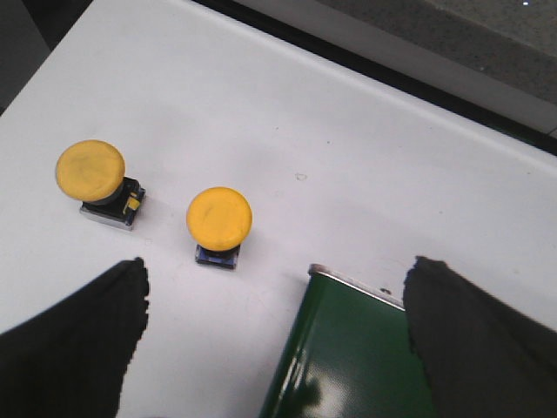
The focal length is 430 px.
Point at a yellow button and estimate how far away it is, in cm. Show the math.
Position in the image: (219, 212)
Endpoints: (197, 196), (242, 241)
Size in pixels = √((242 − 197)² + (241 − 196)²) = 64 px
Actual size ≈ 3.7 cm
Depth = focal length × actual size / size in pixels = 430 × 3.7 / 64 = 24.9 cm
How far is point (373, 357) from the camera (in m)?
0.233
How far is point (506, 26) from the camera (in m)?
0.291
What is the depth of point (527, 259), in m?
0.337
